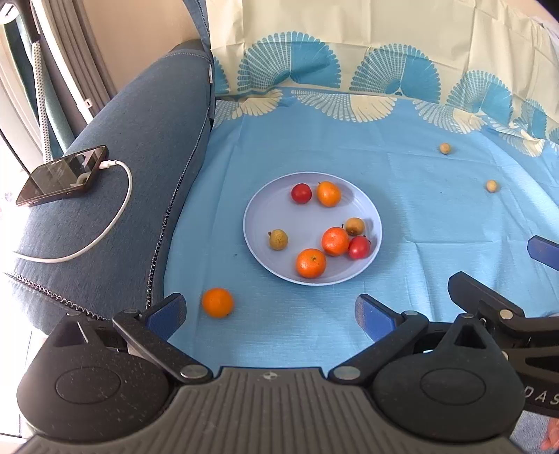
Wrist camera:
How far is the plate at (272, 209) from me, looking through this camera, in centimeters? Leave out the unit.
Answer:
39
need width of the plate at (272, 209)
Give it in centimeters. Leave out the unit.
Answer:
19
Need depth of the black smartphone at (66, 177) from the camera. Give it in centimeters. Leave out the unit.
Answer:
24
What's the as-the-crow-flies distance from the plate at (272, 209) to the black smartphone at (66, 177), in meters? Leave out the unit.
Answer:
0.29
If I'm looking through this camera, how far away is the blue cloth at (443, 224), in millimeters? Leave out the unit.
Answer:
365
